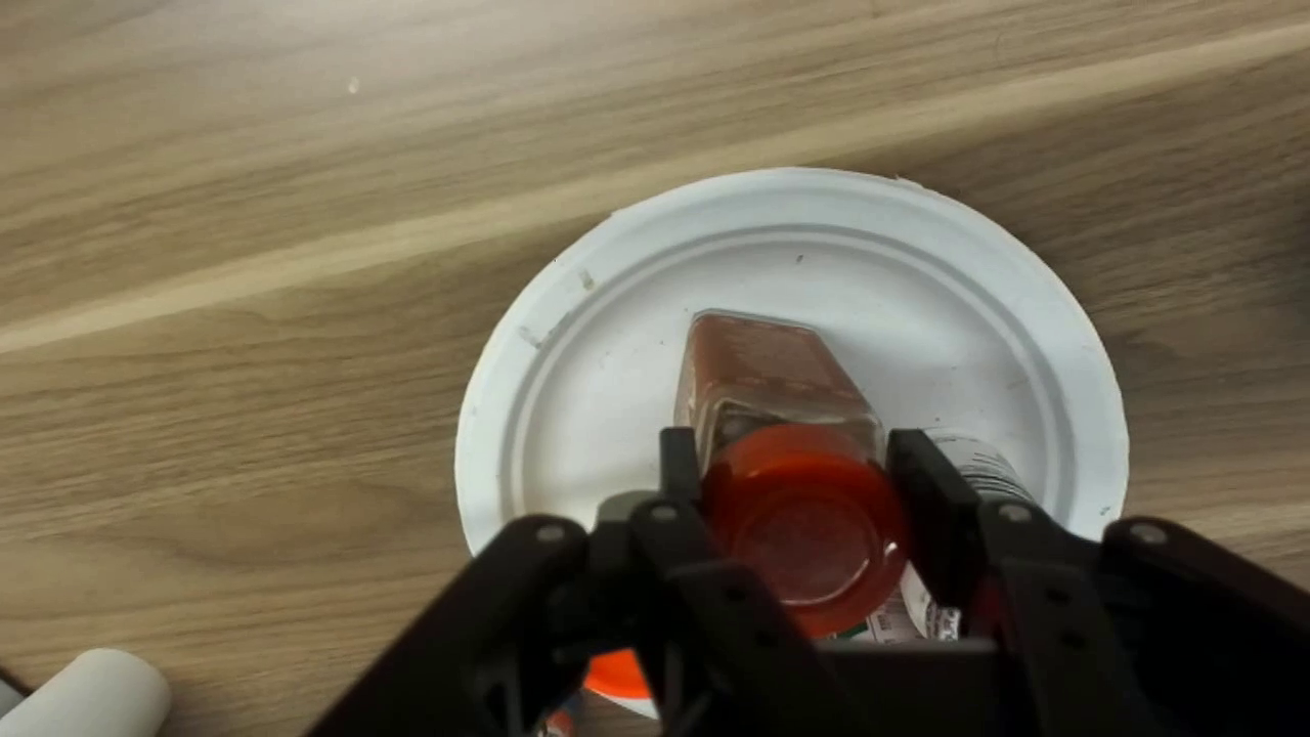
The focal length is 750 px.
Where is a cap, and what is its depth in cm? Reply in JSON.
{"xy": [802, 505], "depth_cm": 14.7}
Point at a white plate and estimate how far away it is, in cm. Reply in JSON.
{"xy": [843, 252], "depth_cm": 22.8}
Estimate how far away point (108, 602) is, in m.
0.310
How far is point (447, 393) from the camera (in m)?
0.263
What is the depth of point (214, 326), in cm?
25.8
